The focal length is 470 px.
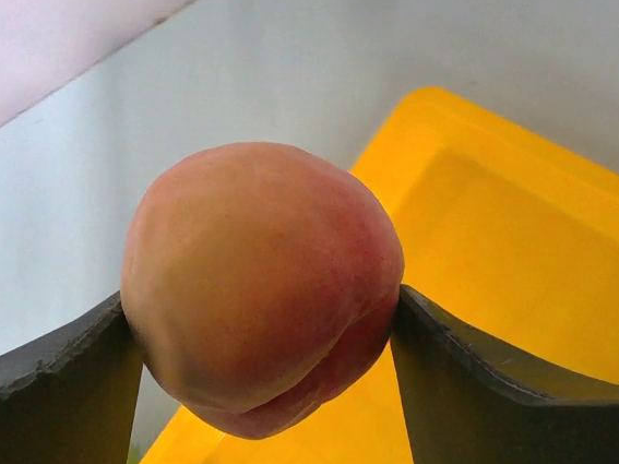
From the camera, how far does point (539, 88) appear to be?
321mm

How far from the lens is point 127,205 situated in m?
0.485

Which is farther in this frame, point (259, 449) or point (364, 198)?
point (259, 449)

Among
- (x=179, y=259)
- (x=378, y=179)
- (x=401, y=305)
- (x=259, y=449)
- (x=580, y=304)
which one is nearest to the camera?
(x=179, y=259)

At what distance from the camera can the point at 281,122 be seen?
16.27 inches

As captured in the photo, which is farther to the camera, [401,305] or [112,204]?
[112,204]

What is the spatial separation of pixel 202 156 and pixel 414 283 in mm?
240

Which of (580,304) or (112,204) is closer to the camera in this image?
(580,304)

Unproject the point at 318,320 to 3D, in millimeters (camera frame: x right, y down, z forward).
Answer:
(2, 19, 103)

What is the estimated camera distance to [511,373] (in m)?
0.081

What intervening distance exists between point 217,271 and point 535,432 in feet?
0.207

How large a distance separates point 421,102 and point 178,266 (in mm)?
229

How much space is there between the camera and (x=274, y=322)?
0.099 m

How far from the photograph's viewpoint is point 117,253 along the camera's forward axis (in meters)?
0.476

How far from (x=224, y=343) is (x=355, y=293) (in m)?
0.032

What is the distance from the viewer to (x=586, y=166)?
0.795 ft

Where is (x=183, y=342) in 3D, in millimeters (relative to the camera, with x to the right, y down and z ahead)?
(-27, 24, 99)

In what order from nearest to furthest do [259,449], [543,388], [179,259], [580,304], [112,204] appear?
[543,388] < [179,259] < [580,304] < [259,449] < [112,204]

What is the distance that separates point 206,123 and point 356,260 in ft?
1.251

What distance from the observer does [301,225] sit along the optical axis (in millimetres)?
103

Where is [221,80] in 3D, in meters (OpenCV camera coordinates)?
(-0.088, -0.149, 0.459)

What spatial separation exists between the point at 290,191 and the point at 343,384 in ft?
0.185

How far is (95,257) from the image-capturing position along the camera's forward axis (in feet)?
1.610
